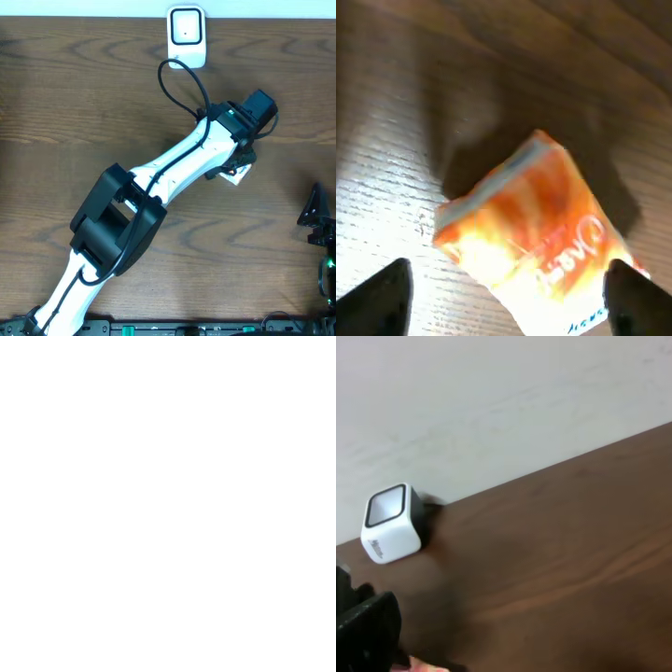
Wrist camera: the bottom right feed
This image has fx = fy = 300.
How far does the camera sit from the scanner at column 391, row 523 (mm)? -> About 479mm
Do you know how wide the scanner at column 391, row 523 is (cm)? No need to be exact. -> About 11cm
